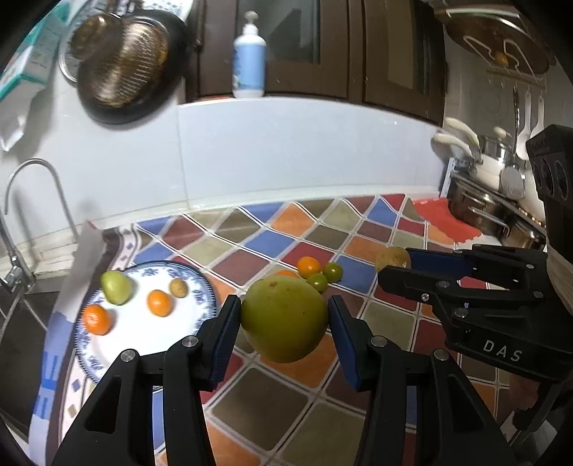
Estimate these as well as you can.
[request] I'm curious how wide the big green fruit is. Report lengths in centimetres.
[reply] My estimate is 4.8 cm.
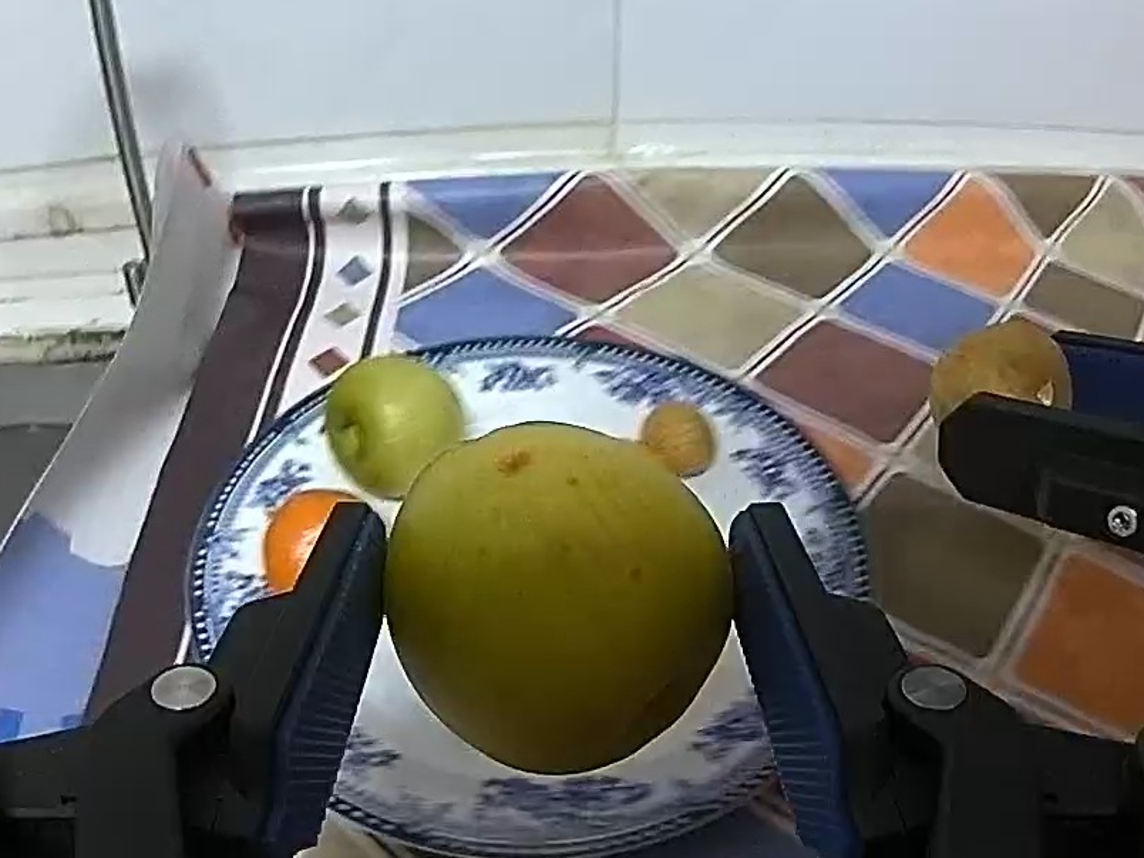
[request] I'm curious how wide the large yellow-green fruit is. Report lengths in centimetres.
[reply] My estimate is 4.5 cm.
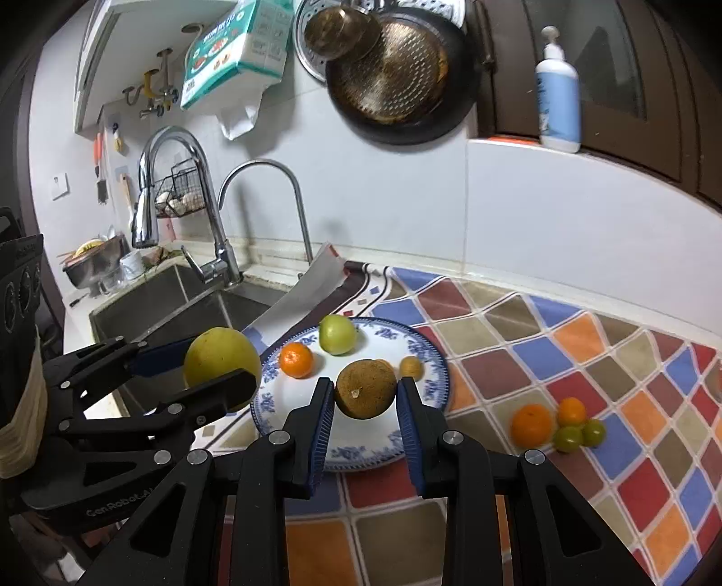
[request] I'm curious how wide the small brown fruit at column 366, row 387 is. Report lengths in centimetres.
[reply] My estimate is 2.6 cm.
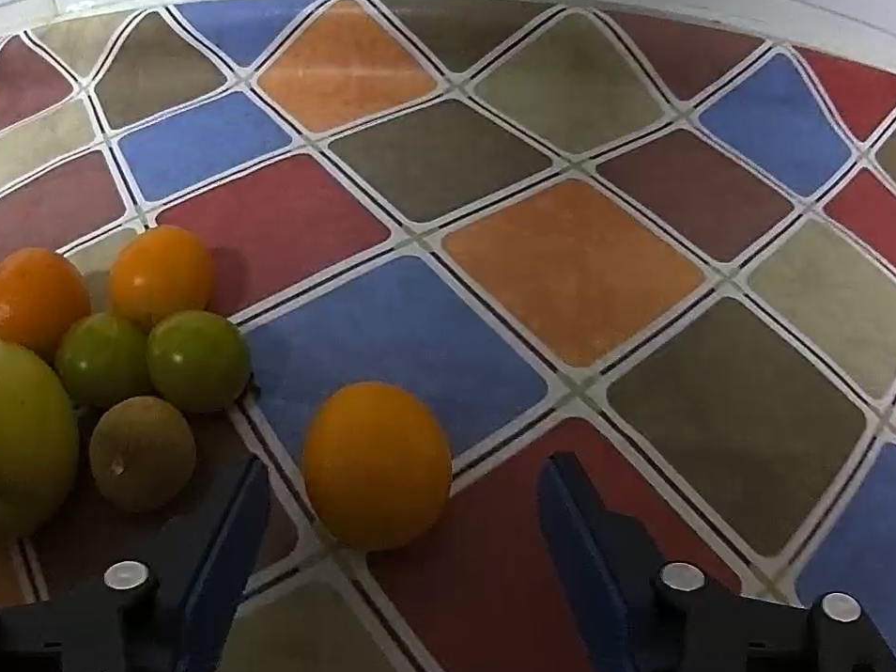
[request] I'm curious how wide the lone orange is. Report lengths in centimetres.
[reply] My estimate is 3.2 cm.
